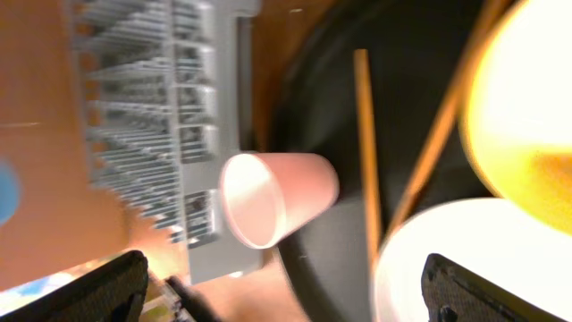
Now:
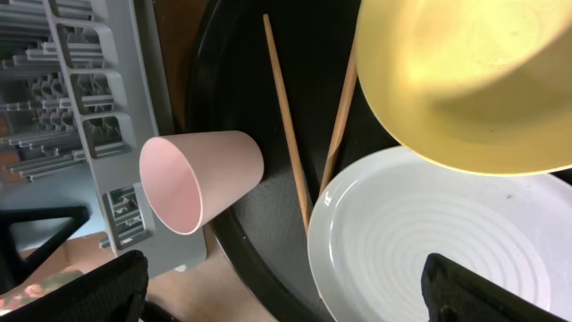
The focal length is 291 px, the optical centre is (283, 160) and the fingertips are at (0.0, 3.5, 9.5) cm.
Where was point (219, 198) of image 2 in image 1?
[292, 218]
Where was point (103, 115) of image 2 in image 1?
[196, 125]
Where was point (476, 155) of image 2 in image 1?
out of view
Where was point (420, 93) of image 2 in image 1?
[530, 151]
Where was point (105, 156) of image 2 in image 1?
[191, 162]
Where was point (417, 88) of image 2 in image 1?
[527, 146]
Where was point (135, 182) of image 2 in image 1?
[211, 189]
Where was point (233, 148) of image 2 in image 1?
[313, 171]
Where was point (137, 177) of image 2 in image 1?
[214, 184]
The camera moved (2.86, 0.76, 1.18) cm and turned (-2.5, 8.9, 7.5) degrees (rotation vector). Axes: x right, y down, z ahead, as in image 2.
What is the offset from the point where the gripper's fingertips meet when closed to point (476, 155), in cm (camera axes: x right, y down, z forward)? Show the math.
Same point in image 1: out of view, so can't triangulate
Depth by eye ≈ 13.7 cm
Right of the camera = (x − centre x) × depth / focal length = (476 − 283) × 13.7 / 291 = 9.1 cm
Down from the camera = (y − centre y) × depth / focal length = (155 − 160) × 13.7 / 291 = -0.2 cm
Offset = (right, down, depth) − fingertips = (9.1, -0.2, 13.7) − (0.0, 3.5, 9.5) = (9.1, -3.7, 4.2) cm
Between the fingers? no
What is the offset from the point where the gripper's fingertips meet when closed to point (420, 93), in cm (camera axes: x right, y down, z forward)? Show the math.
Same point in image 1: (530, 151)
Lens distortion: small
With the camera's turn undone = (530, 151) rotated by (2.5, -8.9, -7.5) degrees = (458, 114)
Parallax in x = 458 − 420 = 38 px
Pixels from centre = 458 − 283 = 175 px
Depth = (focal length × move right − pixels from centre × move ahead) / parallax = (291 × 2.86 − 175 × 1.18) / 38 = (832.26 − 206.5) / 38 = 625.76 / 38 = 16.5 cm
Right of the camera = (x − centre x) × depth / focal length = (420 − 283) × 16.5 / 291 = 7.8 cm
Down from the camera = (y − centre y) × depth / focal length = (93 − 160) × 16.5 / 291 = -3.8 cm
Offset = (right, down, depth) − fingertips = (7.8, -3.8, 16.5) − (0.0, 3.5, 9.5) = (7.8, -7.3, 7.0) cm
Between the fingers? no
